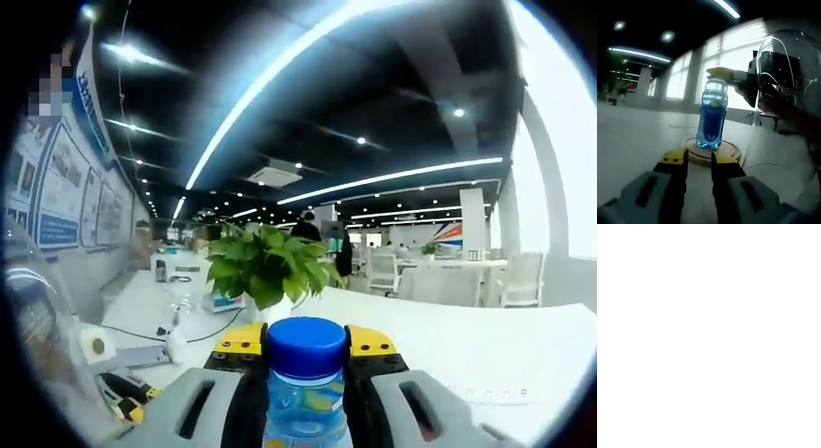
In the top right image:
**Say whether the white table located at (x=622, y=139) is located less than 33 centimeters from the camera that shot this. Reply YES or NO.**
YES

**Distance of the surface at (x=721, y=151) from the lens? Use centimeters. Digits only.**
24.6

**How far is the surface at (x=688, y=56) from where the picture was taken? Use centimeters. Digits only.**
304.1

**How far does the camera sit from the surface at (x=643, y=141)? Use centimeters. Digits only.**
23.3

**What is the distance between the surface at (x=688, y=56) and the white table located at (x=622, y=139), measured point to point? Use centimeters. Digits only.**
353.0

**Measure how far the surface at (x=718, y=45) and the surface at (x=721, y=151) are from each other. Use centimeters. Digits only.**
251.1

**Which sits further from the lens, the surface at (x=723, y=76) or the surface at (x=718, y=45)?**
surface at (x=718, y=45)

